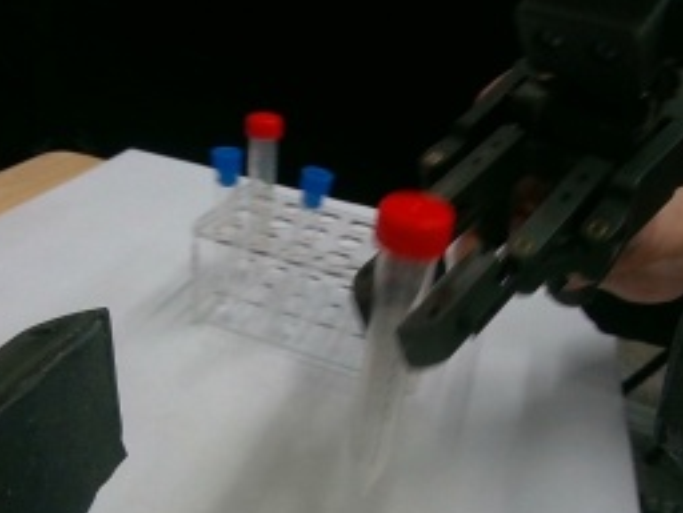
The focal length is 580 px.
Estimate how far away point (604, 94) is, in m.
0.20
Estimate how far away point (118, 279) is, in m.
0.42
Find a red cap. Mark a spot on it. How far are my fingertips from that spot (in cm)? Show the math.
Where the fingertips would meet: pixel (386, 347), depth ≈ 11.2 cm
Red cap: pixel (414, 212), depth ≈ 16.0 cm
Ahead = object depth - fingertip depth = 16.0 - 11.2 = 4.8 cm
Right of the fingertips ≈ 1.2 cm
Down from the fingertips ≈ -3.4 cm
Straight-line distance = √(ahead² + right² + down²) = √(4.8² + 1.2² + (-3.4)²) = 6.0 cm
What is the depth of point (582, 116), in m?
0.20
